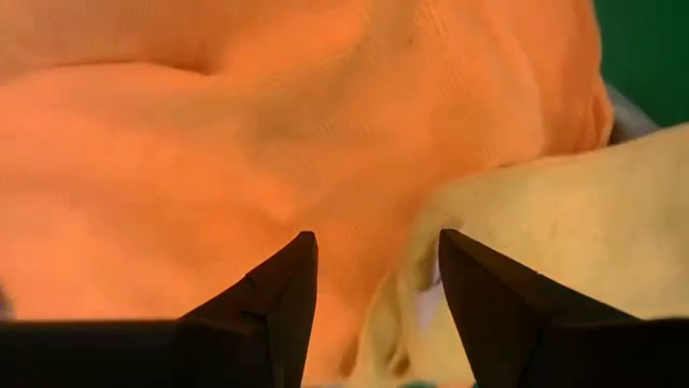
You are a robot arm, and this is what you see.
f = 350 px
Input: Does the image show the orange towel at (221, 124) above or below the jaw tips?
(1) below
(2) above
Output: 2
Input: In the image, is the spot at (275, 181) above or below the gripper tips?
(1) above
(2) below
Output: 1
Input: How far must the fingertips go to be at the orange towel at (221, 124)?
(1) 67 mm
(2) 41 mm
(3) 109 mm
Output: 1
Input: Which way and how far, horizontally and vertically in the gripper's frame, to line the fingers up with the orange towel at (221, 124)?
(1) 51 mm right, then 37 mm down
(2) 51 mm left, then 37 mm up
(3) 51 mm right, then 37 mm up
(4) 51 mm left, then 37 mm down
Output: 2
